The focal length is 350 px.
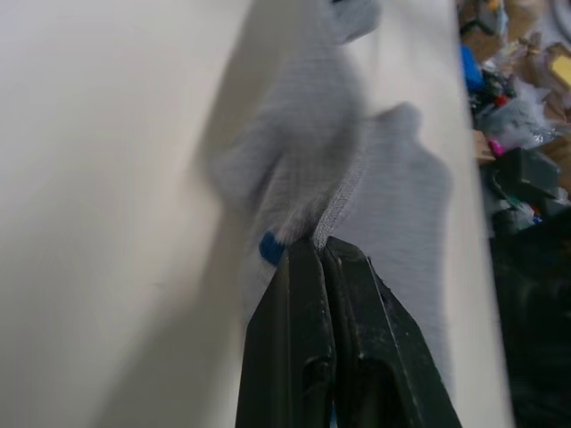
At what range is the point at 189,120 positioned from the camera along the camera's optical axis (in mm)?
149

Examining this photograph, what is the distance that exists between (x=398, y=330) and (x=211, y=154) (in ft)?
0.350

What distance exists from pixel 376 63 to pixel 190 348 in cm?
21.8

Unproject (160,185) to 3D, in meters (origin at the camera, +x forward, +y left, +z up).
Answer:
(0.131, 0.046, 0.010)

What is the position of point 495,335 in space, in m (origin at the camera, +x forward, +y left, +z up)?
(0.189, -0.114, -0.067)

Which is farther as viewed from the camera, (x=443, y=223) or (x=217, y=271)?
(x=443, y=223)

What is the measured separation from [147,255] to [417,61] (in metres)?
0.263

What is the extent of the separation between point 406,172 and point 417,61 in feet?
0.459

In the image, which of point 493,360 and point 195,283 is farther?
point 493,360

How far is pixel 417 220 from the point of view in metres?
0.183

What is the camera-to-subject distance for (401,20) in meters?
0.300

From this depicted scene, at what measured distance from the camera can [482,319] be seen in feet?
0.617

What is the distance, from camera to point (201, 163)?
0.465 ft

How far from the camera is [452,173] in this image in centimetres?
23.1

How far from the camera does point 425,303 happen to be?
6.35 inches

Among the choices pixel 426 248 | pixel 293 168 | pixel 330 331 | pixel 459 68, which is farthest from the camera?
pixel 459 68

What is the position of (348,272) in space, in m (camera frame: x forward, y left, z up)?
(0.072, -0.013, -0.012)

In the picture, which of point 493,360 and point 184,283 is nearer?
point 184,283

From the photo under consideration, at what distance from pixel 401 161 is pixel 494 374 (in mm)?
119

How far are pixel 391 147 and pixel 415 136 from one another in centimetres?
2.9

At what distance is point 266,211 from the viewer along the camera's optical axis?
112 mm

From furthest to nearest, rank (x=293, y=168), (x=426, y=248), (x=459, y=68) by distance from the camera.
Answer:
1. (x=459, y=68)
2. (x=426, y=248)
3. (x=293, y=168)

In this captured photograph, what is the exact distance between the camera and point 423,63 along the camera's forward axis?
28.7 cm
